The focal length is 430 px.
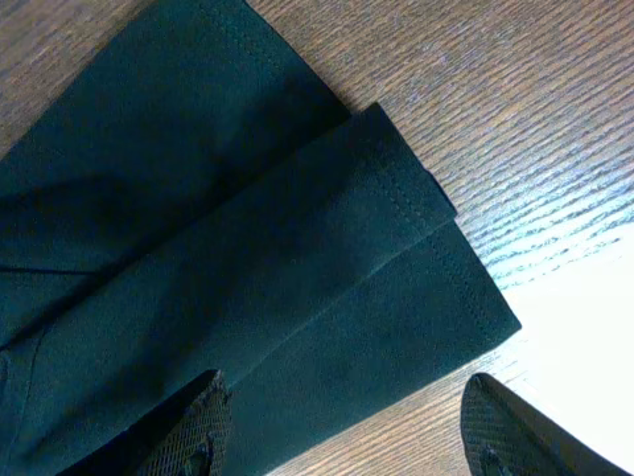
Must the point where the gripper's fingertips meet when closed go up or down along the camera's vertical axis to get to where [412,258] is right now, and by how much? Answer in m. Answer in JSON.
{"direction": "up", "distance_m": 0.027}

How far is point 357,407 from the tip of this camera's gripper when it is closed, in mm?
85

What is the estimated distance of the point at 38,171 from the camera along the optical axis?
0.161 m

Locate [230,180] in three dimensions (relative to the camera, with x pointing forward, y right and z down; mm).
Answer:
(158, -31, -21)

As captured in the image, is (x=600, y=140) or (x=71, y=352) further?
(x=71, y=352)

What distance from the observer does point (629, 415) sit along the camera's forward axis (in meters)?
0.172

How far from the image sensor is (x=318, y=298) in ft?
0.497

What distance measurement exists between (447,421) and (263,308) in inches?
3.63

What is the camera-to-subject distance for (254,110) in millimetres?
153

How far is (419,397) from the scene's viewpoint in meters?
0.174

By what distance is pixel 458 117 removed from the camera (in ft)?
0.491

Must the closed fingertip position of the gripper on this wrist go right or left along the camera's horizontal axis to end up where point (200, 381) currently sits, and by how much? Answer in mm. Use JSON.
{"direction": "left", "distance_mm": 29}

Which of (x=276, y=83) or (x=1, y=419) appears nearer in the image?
(x=276, y=83)

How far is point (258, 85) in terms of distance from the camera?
15.0 cm

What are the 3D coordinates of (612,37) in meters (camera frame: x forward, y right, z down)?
(0.141, 0.102, -0.070)

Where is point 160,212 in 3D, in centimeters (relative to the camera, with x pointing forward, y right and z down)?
(16.2, -5.7, -1.0)

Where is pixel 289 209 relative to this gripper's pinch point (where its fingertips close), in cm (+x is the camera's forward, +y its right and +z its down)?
(5.2, -1.5, -4.4)

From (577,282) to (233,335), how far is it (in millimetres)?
133

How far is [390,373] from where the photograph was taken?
0.552 feet

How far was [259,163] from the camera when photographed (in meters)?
0.156

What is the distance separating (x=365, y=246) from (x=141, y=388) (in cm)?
10.2

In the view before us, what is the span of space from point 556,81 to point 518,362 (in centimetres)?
10.9

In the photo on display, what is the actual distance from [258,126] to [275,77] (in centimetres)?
1.8

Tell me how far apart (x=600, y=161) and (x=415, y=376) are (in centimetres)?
10.7
